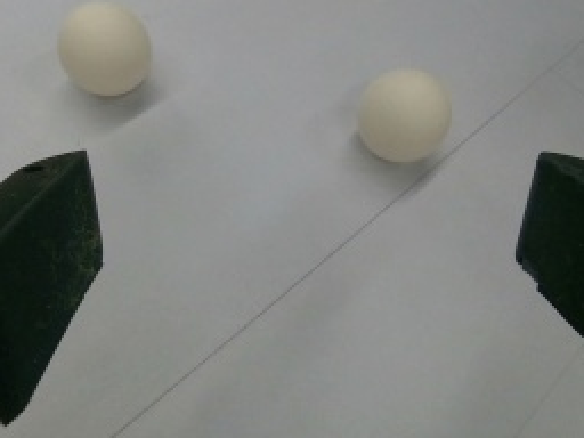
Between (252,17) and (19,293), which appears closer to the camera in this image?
(19,293)

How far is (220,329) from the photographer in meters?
0.181

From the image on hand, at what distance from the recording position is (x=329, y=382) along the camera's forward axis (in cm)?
17.7

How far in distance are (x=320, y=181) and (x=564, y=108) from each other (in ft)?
0.470

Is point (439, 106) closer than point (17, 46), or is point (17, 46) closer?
point (439, 106)

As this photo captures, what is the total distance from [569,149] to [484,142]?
44 millimetres

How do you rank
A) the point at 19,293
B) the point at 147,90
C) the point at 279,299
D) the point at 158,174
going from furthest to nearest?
the point at 147,90
the point at 158,174
the point at 279,299
the point at 19,293

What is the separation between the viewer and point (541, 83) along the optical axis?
0.270 meters

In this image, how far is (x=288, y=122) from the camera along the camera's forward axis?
0.235 m

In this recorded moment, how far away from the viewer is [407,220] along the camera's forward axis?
21.6cm

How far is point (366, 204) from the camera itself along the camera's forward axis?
0.217m

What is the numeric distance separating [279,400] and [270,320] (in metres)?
0.029

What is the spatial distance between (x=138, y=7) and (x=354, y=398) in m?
0.223

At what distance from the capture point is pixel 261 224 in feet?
0.675

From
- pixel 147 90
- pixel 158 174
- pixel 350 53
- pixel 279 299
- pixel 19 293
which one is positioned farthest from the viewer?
pixel 350 53

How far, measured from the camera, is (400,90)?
0.660ft

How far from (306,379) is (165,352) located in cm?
5.1

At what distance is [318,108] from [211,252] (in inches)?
3.64

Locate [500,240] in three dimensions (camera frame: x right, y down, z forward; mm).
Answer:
(90, 9, 216)

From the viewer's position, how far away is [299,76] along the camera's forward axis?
0.822ft

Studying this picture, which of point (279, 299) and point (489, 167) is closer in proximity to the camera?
point (279, 299)

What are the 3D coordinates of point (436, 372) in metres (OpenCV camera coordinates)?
(0.053, 0.057, 0.184)

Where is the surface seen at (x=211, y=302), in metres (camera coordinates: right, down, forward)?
(-0.031, 0.031, 0.186)
